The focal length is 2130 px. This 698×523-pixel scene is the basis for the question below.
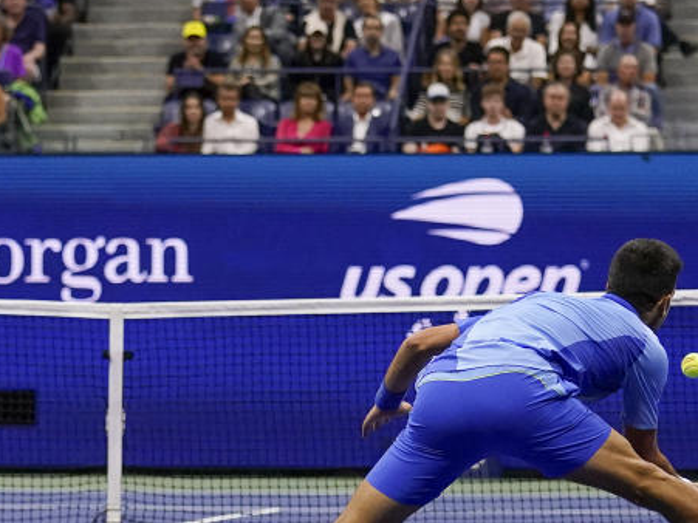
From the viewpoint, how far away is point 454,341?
821cm

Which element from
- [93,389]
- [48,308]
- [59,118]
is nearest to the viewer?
[48,308]

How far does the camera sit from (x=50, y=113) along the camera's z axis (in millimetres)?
19753

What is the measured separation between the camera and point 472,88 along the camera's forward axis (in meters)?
17.6

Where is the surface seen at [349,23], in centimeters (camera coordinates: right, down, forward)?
(0, -209, 1881)

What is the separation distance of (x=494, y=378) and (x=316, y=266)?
875 cm

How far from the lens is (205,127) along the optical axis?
17510 mm

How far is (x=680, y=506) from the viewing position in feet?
26.7

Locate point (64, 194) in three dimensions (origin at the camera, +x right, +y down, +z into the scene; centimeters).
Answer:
(-223, -53, 1665)

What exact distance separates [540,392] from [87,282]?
9.16 m

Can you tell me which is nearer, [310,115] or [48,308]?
[48,308]

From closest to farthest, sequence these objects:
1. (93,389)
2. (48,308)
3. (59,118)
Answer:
(48,308) → (93,389) → (59,118)

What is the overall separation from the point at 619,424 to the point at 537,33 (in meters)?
3.98

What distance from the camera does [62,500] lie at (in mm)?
14677

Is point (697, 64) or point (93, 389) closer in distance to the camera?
point (93, 389)

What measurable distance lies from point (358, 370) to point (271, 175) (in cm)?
167

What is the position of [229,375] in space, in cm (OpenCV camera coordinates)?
(-92, 88, 1644)

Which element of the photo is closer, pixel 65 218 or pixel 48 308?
pixel 48 308

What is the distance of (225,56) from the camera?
1900 centimetres

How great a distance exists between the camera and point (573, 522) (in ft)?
43.8

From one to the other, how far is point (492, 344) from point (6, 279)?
9.22 m

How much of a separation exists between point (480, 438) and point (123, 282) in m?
9.05

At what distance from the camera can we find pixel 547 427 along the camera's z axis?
26.0 feet
